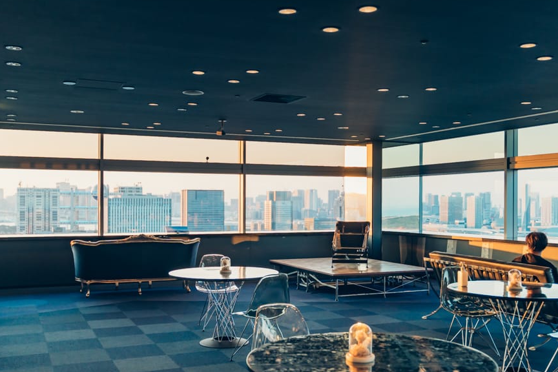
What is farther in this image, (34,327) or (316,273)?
(316,273)

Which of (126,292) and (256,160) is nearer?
(126,292)

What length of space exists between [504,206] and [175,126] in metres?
6.13

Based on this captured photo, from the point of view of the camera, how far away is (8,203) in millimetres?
10673

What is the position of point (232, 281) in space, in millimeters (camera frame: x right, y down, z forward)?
(-477, 985, 6071)

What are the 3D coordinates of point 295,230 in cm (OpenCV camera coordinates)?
(36, 97, 1284)

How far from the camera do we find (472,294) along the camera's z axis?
4904 millimetres

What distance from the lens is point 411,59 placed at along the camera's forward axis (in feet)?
18.9

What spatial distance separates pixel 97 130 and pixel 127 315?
429cm

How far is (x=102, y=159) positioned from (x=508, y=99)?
23.8 feet

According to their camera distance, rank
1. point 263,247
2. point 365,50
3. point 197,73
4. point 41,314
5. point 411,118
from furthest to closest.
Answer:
1. point 263,247
2. point 411,118
3. point 41,314
4. point 197,73
5. point 365,50

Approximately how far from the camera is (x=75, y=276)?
9965mm

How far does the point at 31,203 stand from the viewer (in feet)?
35.5

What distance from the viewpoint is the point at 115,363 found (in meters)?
5.56

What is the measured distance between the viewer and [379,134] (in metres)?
11.8

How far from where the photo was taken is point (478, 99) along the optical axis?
7822 millimetres

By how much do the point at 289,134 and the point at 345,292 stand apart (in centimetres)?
347

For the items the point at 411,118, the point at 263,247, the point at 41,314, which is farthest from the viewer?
the point at 263,247

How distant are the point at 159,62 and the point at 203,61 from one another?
1.48 ft

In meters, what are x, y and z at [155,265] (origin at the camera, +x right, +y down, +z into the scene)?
(-2.11, 1.35, 10.06)

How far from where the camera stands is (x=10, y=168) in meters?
10.7

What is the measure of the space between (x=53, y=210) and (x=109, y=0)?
758cm
